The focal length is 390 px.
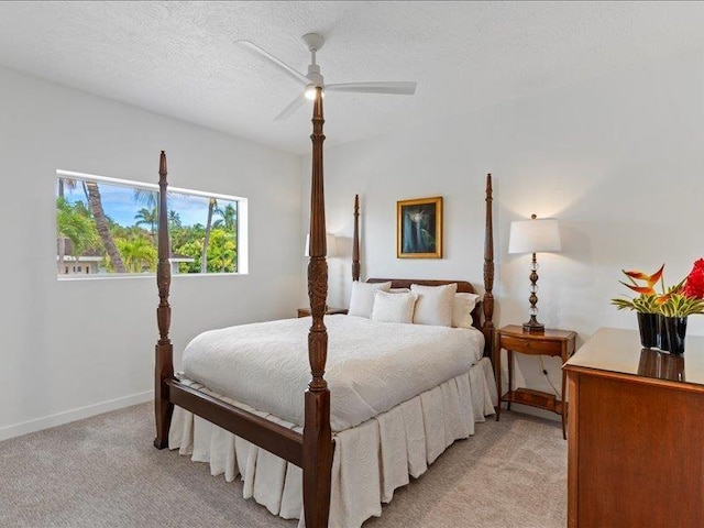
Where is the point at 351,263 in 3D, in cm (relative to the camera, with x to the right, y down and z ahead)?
(-1, -1, 468)

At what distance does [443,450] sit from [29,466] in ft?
8.79

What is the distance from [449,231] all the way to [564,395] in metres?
1.73

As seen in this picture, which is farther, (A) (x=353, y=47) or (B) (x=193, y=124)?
(B) (x=193, y=124)

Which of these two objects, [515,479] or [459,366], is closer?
[515,479]

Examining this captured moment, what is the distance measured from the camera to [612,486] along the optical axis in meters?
1.59

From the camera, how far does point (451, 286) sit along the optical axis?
3523mm

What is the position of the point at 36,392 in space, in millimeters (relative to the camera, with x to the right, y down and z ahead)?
(-2438, 991, 3006)

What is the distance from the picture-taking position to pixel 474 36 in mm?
2422

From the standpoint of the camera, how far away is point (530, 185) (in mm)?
3395

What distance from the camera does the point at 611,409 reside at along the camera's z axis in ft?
5.23

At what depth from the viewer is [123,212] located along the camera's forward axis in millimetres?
3701

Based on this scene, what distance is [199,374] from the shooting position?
253cm

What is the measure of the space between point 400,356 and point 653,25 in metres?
2.50

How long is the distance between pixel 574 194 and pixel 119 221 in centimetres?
406

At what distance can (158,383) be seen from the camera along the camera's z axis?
2666mm

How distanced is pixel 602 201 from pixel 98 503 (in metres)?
3.90

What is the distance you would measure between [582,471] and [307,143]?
408cm

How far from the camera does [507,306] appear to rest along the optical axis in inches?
138

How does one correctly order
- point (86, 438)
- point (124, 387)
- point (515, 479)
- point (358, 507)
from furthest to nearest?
point (124, 387) → point (86, 438) → point (515, 479) → point (358, 507)

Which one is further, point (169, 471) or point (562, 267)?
point (562, 267)

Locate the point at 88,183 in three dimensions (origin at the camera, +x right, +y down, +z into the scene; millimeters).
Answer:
(-2326, -714, 3430)

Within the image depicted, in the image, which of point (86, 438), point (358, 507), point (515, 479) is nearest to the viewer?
point (358, 507)
